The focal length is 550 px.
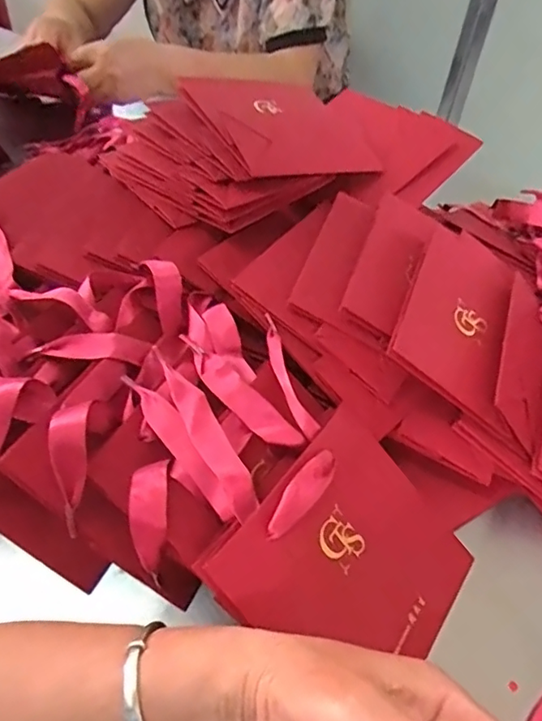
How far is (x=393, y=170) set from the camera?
1.645ft

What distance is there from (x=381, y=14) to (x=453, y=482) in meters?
1.459

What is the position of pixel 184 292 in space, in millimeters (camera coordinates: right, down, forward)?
(-60, -47, 385)

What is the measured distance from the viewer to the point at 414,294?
0.382 m

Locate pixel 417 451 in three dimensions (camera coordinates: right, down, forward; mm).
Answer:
(101, 63, 383)

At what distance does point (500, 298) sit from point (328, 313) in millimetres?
145

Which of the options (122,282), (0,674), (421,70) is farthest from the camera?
(421,70)

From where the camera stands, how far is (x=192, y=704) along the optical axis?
0.243 meters

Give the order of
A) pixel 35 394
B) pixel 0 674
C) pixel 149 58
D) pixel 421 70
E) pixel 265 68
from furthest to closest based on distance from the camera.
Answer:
pixel 421 70
pixel 265 68
pixel 149 58
pixel 35 394
pixel 0 674

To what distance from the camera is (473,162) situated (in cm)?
122.5

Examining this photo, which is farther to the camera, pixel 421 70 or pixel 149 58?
pixel 421 70

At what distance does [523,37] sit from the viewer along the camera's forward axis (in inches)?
44.07

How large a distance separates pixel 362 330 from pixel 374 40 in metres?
1.418

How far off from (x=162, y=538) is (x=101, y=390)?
97 millimetres

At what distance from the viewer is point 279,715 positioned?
0.220 metres

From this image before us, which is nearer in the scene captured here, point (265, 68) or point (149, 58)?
point (149, 58)

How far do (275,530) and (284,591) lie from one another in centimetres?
3.4

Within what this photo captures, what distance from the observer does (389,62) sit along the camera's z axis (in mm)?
1587

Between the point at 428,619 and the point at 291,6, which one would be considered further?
the point at 291,6

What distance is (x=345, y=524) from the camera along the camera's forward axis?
1.054ft

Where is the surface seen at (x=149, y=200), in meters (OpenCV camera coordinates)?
(-0.103, -0.137, 0.471)

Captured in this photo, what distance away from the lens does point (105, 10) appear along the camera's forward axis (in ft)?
3.578

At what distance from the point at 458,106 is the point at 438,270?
1.099m
